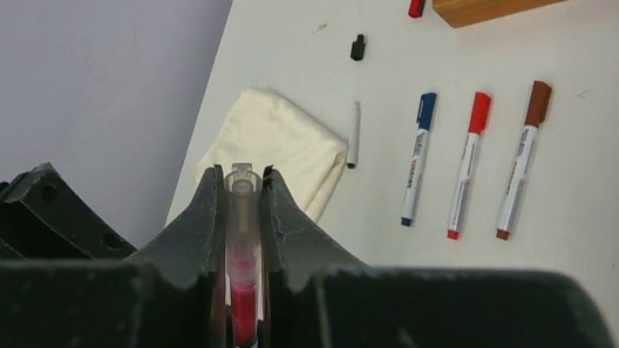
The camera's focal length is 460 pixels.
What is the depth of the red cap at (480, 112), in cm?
43.6
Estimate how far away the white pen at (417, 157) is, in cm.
47.0
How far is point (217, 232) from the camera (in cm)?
9.4
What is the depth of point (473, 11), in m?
0.452
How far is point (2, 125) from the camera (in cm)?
69.4
